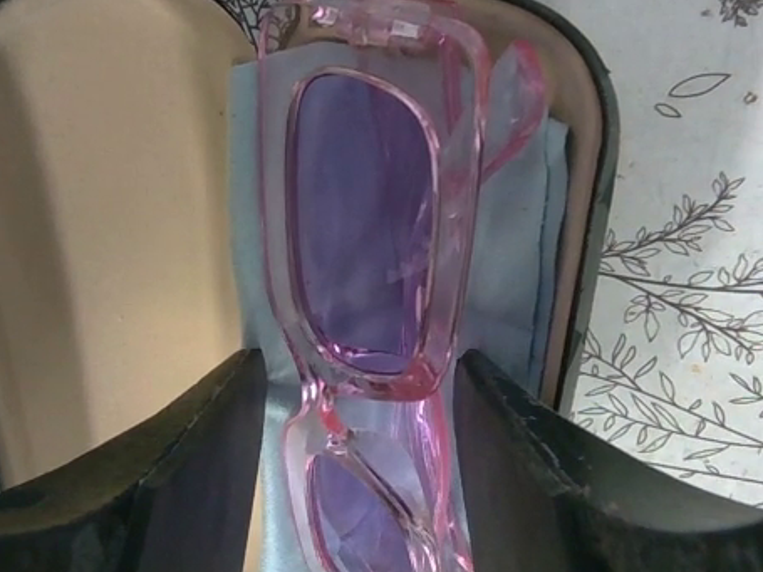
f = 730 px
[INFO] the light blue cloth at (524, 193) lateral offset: Right by 2.7 centimetres
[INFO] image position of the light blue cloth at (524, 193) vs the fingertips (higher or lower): Higher
